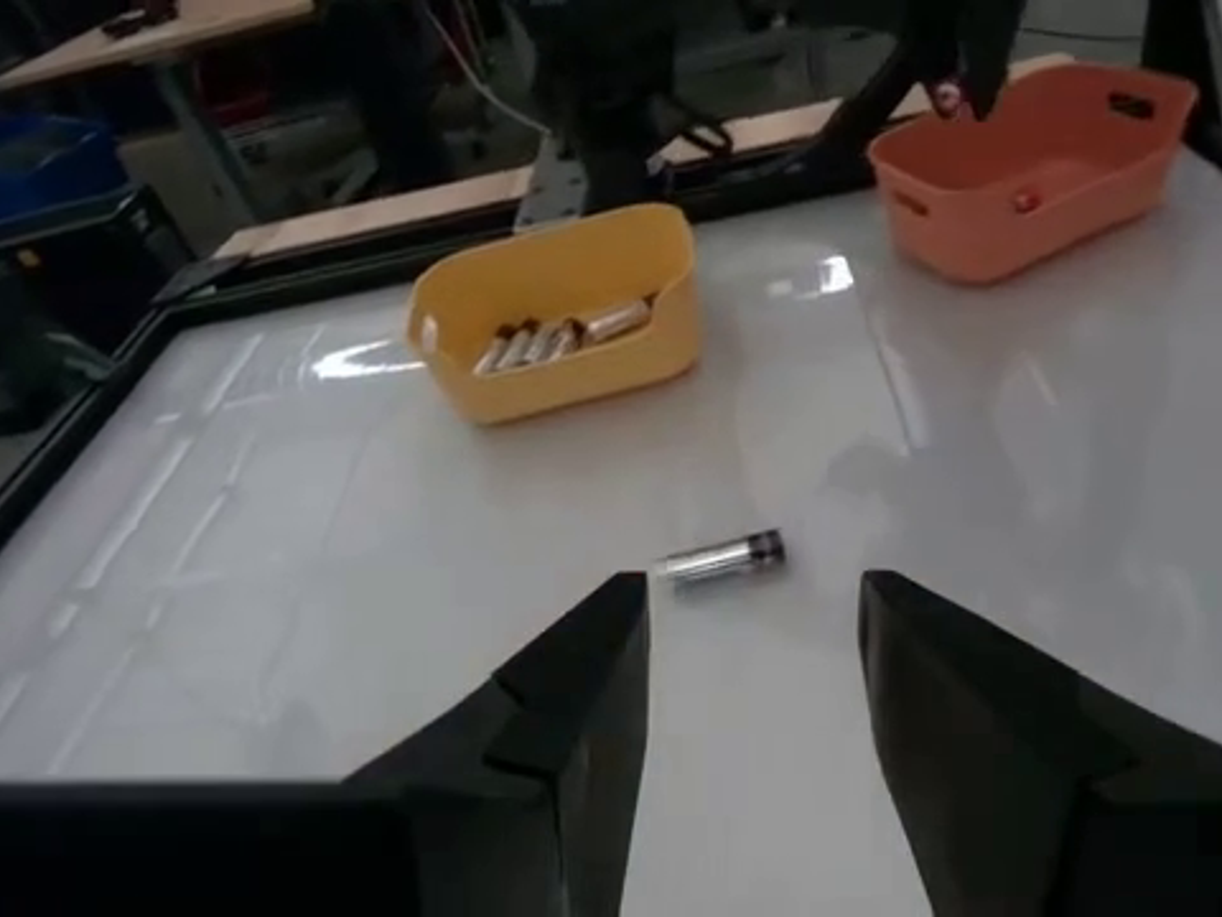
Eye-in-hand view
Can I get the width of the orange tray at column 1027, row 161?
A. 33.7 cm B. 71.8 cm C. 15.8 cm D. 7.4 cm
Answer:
C
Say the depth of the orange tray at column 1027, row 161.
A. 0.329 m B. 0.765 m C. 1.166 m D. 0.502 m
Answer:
D
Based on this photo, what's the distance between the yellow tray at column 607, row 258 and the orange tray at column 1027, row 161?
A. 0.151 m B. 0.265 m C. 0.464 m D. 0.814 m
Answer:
B
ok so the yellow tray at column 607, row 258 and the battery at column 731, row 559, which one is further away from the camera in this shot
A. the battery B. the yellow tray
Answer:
B
